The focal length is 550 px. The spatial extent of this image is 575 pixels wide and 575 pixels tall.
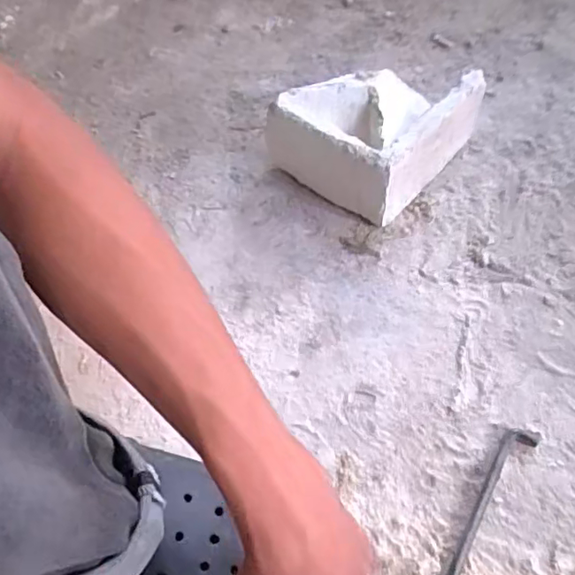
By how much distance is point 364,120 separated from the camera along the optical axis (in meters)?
0.638

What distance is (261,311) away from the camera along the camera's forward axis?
593 mm

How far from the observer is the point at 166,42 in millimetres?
857

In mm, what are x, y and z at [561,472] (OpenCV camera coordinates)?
(247, 167, 497)

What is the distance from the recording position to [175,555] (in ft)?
1.332

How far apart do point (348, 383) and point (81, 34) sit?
0.774 m

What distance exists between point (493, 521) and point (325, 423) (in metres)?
0.168

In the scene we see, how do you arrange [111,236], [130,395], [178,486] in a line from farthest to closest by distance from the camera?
[130,395]
[178,486]
[111,236]

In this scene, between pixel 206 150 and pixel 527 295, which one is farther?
pixel 206 150

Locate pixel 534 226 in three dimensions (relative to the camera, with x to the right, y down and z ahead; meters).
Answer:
(0.292, -0.073, 0.650)

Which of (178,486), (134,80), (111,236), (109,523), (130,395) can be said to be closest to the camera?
(111,236)

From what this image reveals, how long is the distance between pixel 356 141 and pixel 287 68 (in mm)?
277

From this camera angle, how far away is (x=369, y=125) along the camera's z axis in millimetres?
627

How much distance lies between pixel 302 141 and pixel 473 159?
23.7cm

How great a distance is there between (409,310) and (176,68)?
20.34 inches

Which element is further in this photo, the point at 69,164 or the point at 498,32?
the point at 498,32

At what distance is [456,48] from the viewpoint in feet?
2.742

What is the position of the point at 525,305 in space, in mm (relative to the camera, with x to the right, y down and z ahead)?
(255, 19, 590)

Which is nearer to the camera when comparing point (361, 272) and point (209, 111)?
point (361, 272)

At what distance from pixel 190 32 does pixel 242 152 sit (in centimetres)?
28.7

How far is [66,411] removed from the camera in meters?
0.257

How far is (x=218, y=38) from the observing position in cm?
85.7

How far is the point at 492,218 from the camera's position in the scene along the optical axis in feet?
2.170
